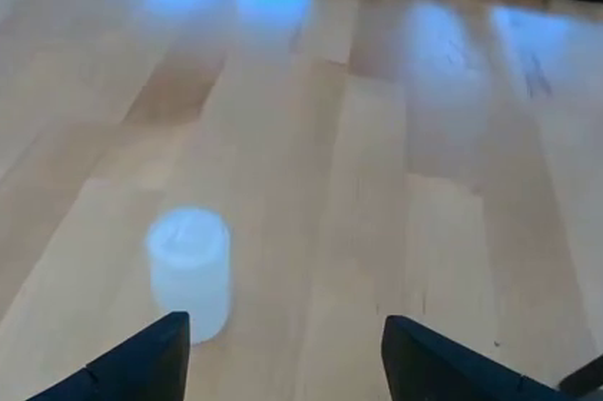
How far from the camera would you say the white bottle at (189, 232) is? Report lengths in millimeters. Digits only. 178
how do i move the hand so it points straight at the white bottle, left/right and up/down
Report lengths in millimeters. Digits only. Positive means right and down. -32, -3
